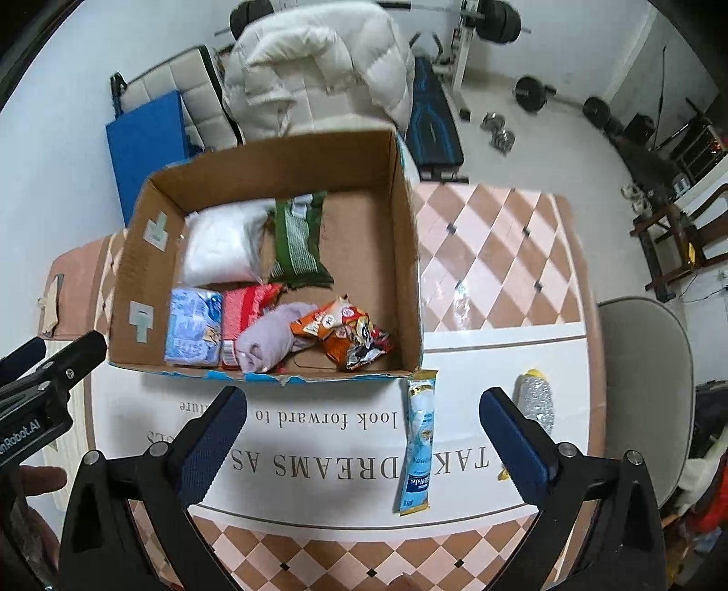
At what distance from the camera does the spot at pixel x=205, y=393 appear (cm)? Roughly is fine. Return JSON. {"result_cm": 31}
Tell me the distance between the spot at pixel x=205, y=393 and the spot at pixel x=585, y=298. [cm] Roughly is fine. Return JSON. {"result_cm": 55}
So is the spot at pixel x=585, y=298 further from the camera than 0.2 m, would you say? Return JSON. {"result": true}
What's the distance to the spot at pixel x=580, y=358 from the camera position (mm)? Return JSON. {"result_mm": 301}
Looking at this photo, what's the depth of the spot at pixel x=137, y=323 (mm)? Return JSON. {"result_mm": 272}
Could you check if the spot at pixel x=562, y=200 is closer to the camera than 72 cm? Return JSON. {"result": true}
